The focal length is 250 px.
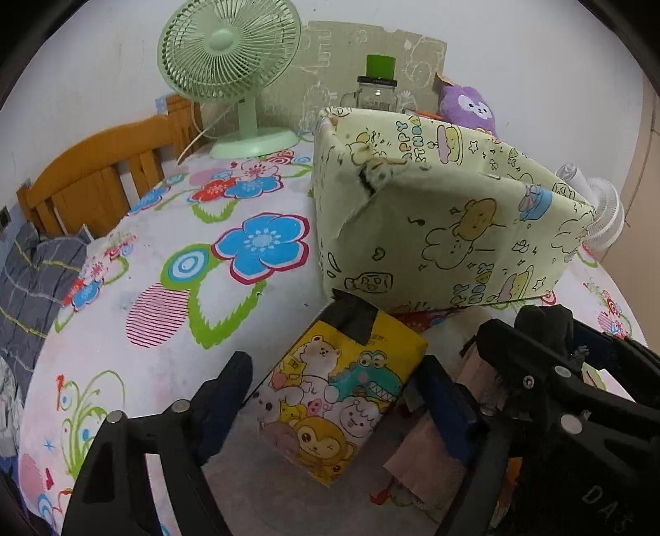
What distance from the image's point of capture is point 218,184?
0.956 ft

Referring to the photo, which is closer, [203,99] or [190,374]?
[190,374]

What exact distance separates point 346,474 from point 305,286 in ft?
0.39

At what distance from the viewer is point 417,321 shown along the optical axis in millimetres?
153

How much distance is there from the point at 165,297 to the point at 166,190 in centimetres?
23.0

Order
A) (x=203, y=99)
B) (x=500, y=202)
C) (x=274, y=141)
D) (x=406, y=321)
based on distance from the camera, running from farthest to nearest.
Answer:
(x=274, y=141)
(x=203, y=99)
(x=406, y=321)
(x=500, y=202)

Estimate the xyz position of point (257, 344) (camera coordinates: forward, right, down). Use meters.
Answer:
(0.140, -0.043, 0.033)

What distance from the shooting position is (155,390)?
0.11 m

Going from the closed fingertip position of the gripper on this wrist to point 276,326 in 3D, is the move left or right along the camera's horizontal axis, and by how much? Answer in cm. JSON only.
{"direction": "left", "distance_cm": 3.3}

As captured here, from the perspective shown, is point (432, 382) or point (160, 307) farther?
point (160, 307)

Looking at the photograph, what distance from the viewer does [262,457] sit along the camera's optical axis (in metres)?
0.10

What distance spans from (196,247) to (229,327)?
0.321 ft

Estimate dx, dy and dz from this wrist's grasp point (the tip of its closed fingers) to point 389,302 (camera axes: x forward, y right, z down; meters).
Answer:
(0.006, 0.031, -0.027)

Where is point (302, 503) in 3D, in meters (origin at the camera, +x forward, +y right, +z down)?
(0.083, -0.014, 0.096)

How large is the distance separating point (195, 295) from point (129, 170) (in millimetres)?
632

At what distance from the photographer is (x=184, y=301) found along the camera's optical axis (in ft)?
0.52

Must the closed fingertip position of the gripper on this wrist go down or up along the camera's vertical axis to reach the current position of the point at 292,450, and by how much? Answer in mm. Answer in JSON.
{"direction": "down", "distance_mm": 27}

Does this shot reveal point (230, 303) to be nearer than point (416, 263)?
No

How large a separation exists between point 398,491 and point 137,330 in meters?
0.19

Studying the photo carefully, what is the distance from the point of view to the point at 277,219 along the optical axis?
228 millimetres

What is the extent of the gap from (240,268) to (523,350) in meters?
0.18

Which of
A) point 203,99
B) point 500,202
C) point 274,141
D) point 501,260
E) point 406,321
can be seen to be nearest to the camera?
point 500,202

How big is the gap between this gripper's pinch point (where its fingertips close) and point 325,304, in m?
0.04

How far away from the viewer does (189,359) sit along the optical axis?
0.13m

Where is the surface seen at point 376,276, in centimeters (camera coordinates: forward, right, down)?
(11.7, 2.0, -0.6)

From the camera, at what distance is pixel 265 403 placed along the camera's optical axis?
0.306 feet

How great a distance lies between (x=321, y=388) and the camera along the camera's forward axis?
0.09m
